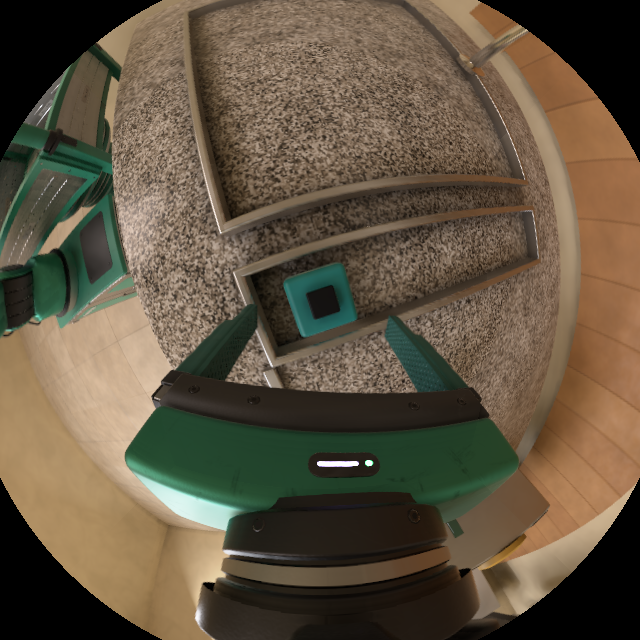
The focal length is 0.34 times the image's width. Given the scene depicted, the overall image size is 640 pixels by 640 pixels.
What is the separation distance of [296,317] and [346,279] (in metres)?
0.063

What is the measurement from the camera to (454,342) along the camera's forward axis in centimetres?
30.6

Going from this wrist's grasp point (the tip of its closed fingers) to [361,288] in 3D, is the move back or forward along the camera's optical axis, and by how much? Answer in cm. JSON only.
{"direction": "forward", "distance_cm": 5.2}

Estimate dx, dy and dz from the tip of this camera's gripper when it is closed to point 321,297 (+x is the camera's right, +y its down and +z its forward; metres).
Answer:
(-0.002, -0.023, -0.005)

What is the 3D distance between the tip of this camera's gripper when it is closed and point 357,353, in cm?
10.0

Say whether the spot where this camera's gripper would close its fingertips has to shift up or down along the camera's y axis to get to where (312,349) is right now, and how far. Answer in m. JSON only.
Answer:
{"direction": "down", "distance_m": 0.032}

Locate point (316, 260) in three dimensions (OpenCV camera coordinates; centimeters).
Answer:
(-0.4, -6.9, 24.3)

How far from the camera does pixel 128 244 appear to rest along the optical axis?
19.8cm

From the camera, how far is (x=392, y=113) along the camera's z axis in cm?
19.2

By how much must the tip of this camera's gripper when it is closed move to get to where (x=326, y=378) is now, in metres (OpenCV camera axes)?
(0.006, 0.080, 0.081)

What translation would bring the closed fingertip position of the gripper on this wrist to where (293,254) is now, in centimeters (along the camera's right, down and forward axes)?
(-3.0, -6.7, 0.1)

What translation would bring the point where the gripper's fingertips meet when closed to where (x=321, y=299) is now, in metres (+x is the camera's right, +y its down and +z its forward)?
(-0.002, -0.021, -0.004)

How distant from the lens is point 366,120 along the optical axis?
19.4cm

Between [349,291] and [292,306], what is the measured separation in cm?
5.9

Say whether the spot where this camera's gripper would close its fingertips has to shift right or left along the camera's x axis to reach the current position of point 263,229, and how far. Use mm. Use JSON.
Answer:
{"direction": "left", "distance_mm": 68}

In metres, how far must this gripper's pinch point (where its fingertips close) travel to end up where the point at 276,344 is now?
0.085

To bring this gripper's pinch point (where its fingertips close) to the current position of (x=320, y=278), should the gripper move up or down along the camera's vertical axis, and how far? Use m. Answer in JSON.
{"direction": "up", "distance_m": 0.041}

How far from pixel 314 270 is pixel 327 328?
61mm

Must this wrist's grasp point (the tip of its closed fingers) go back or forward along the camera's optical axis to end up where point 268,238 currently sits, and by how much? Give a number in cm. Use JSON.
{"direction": "forward", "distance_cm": 2.1}

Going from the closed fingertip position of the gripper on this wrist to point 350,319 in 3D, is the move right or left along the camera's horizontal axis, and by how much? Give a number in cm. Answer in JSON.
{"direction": "right", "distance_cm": 2.9}
